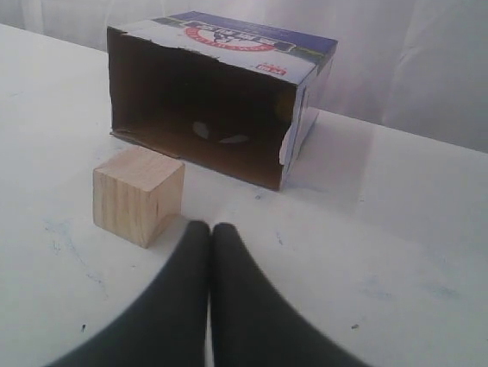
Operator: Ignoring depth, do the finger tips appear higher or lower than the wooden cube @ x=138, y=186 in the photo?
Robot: In the photo, the finger tips appear lower than the wooden cube @ x=138, y=186.
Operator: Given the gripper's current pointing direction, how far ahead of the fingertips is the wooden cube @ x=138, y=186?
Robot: 22.1 centimeters from the fingertips.
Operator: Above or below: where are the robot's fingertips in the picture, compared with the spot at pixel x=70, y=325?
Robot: The robot's fingertips appear above the spot at pixel x=70, y=325 in the picture.
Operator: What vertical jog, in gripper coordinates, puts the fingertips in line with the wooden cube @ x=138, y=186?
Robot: The gripper should go 8.8 centimeters down.
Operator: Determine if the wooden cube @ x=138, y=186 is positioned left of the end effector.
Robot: yes
